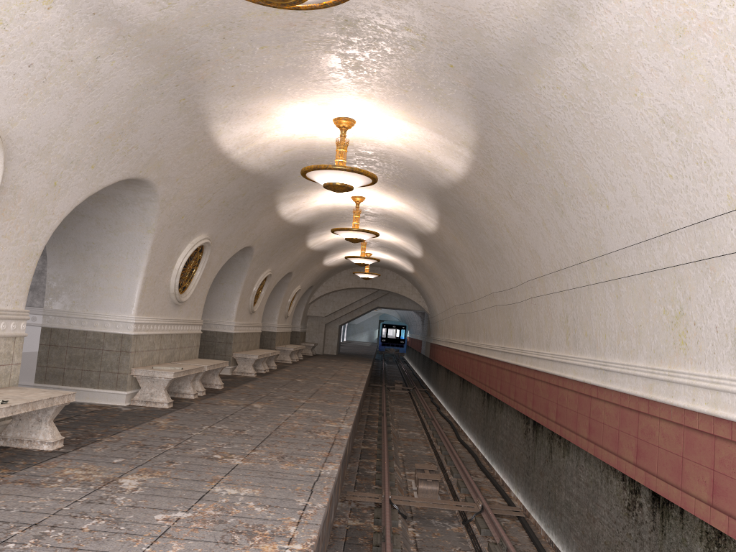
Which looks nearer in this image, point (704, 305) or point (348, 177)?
point (704, 305)

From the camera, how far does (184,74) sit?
6119mm

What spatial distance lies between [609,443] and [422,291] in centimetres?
1969

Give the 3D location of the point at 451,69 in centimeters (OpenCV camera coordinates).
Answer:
(78, -192, 591)

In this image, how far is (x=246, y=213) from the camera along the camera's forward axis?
1147cm

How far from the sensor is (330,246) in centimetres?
1960

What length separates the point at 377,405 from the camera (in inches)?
783

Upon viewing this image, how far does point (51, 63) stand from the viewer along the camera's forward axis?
15.9ft

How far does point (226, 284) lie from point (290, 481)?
9911 mm

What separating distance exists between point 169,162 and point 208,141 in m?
0.56

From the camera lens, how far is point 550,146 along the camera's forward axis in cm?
580

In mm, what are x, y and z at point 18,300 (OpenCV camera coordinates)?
(-3290, 233, 5997)

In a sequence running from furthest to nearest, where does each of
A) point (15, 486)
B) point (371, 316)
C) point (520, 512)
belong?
1. point (371, 316)
2. point (520, 512)
3. point (15, 486)

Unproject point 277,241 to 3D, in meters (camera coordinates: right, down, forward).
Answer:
(-2.12, -0.82, 14.97)

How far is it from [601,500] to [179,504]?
13.2 ft

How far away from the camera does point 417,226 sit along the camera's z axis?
1434 centimetres

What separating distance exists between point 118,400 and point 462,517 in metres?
4.97

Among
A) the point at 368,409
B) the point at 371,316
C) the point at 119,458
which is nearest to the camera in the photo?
the point at 119,458

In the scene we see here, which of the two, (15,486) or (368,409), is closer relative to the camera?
(15,486)

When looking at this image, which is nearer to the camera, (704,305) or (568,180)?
(704,305)

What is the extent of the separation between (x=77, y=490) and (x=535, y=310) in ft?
20.2

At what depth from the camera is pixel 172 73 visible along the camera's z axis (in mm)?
6008

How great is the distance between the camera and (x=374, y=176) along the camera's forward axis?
807cm
